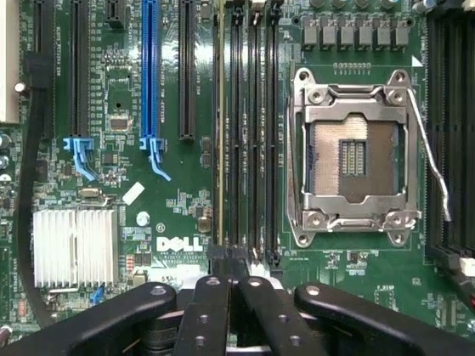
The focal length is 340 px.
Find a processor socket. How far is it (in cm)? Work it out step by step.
Pixel: (353, 132)
Endpoints: (352, 85), (354, 231)
Span in the image = sqrt((354 - 352)^2 + (231 - 85)^2) = 146 px
Actual span: about 8.3 cm
Depth = focal length * actual span / span in the image = 340 * 8.3 / 146 = 19.3 cm
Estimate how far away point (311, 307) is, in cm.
9.6
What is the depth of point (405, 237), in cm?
19.4
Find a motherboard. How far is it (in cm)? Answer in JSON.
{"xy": [179, 107], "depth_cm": 18.9}
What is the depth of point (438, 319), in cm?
19.6
